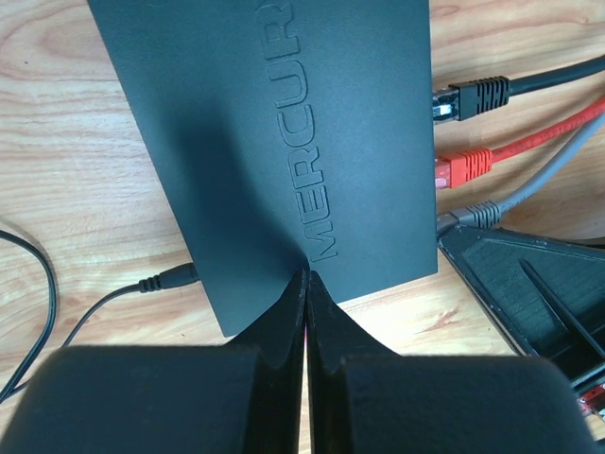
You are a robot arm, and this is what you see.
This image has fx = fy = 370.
Question: Which would the camera see as farther away: point (206, 403) or point (237, 141)?
Answer: point (237, 141)

Question: Tell me: point (267, 352) or point (550, 171), which is nearer the camera?
Answer: point (267, 352)

Question: ok so point (135, 223) and point (432, 327), which one is further away from the camera in this shot
Answer: point (432, 327)

